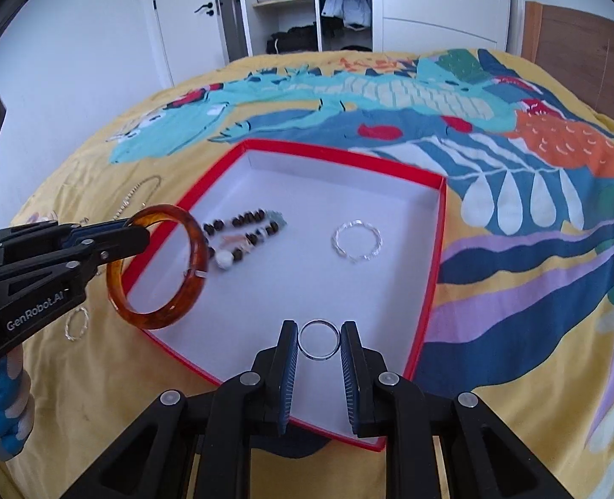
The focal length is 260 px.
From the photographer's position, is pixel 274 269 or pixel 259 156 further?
pixel 259 156

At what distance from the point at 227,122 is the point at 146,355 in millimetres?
391

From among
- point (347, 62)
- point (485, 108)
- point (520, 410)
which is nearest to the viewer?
point (520, 410)

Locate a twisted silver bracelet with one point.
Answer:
(356, 241)

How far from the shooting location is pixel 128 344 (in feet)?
0.541

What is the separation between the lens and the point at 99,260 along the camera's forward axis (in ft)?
0.369

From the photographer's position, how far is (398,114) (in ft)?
1.160

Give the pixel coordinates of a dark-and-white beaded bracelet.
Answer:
(245, 238)

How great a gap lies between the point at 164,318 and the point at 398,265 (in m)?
0.158

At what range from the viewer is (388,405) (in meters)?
0.065

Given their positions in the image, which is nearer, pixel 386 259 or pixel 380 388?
pixel 380 388

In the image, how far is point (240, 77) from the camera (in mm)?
671

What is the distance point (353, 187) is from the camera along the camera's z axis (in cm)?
23.9

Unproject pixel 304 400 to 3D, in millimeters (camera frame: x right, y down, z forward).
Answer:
(-2, 89, 138)

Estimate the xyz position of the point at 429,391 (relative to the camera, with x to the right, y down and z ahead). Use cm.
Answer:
(7.0, 8.1, 12.2)

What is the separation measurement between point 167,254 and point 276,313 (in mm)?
111

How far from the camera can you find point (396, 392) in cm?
6.5

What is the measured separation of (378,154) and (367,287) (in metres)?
0.151

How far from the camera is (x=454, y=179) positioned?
236 millimetres
